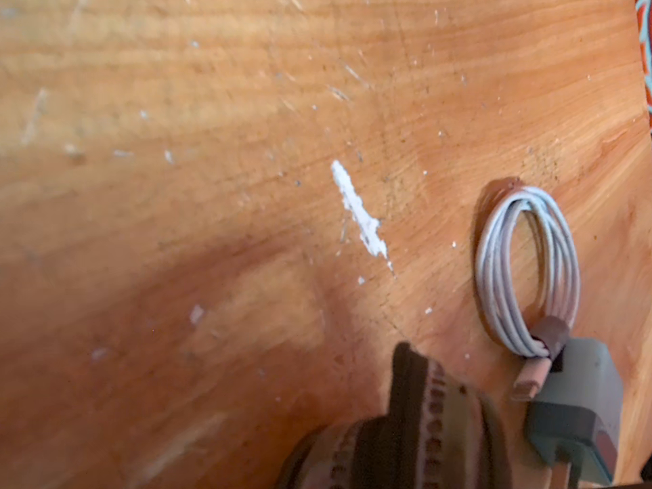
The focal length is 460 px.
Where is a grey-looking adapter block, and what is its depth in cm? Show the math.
Position in the image: (573, 414)
Opposite edges: (528, 408), (620, 416)
Apparent size = sqrt((620 - 528)^2 + (416 - 408)^2) = 92 px
Physical size: about 3.7 cm
Depth = focal length * physical size / apparent size = 460 * 3.7 / 92 = 18.5 cm
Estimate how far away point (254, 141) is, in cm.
9.1
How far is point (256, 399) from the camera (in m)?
0.089
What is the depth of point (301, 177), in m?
0.099
